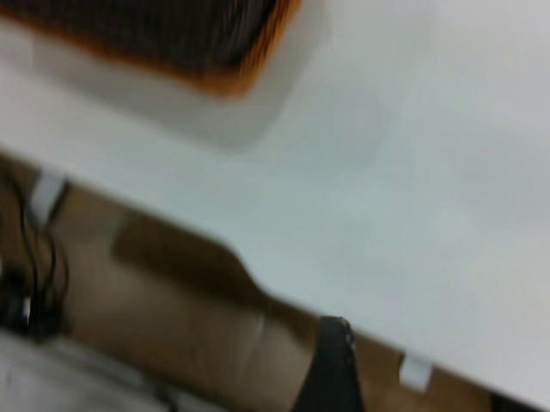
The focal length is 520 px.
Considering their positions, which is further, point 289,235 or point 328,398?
point 289,235

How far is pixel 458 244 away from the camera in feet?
1.669

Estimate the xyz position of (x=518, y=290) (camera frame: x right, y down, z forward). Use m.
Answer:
(0.233, 0.075, 0.495)

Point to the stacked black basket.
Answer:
[155, 25]

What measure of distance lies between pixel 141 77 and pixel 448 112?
328mm

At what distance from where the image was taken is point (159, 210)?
0.538 meters

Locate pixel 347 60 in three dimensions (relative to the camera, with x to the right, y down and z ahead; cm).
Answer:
(8.2, -16.0, 55.8)

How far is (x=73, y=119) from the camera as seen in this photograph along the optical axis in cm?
57.0

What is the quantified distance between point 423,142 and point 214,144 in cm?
21.5

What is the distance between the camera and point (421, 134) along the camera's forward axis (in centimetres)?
53.5

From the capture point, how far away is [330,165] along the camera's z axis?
1.758 feet

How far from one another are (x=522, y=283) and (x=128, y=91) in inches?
17.52

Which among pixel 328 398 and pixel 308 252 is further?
pixel 308 252

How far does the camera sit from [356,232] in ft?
1.703

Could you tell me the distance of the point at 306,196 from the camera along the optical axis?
53.1 centimetres

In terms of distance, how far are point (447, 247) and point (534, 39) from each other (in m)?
0.239

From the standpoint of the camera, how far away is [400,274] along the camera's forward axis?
50.7 cm
